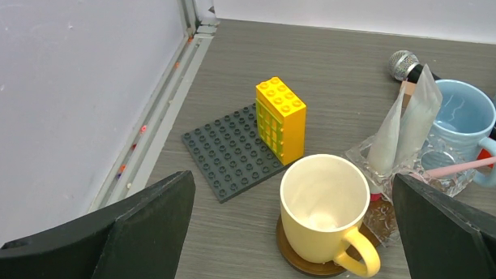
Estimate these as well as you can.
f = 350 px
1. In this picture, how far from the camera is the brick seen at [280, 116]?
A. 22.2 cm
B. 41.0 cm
B
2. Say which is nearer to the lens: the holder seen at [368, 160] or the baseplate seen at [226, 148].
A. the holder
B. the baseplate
A
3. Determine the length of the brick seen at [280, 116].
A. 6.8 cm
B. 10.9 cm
B
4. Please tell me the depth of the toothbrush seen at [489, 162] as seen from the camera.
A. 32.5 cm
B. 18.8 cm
A
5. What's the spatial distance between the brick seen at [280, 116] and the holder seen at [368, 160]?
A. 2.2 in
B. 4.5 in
B
